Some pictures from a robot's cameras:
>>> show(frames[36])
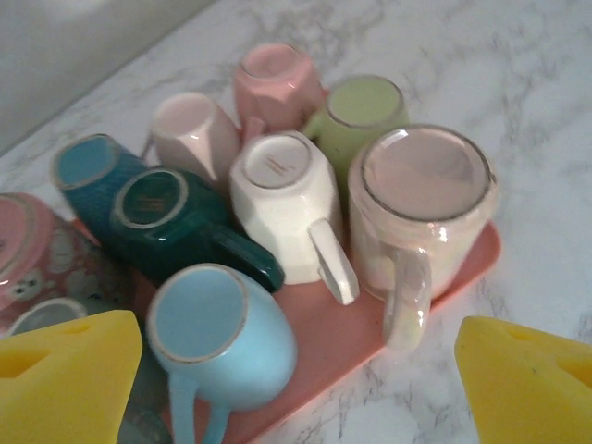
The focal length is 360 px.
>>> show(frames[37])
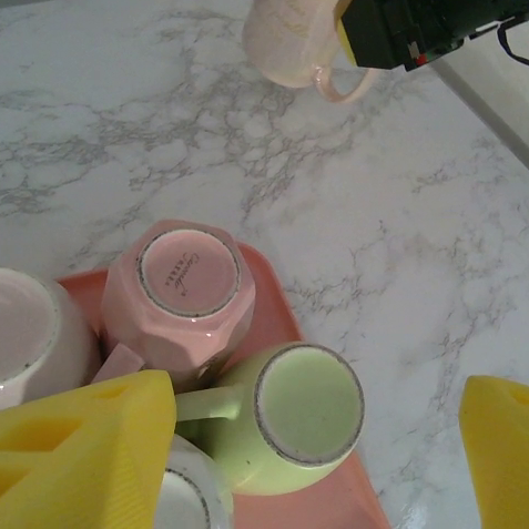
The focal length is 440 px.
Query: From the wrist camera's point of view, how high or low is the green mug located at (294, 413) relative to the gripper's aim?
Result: 8.8 centimeters down.
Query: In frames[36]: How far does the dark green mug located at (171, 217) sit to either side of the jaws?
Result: 7.8 centimeters left.
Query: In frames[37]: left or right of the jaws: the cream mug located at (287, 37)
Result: Left.
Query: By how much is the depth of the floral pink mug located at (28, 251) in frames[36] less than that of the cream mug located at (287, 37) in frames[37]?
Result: 13.5 centimeters.
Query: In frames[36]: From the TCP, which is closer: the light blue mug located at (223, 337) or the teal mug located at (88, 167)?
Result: The light blue mug.
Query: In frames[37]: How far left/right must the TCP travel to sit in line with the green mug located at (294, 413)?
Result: 1.2 centimeters left.
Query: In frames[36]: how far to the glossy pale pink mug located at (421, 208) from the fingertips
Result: 12.9 centimeters.
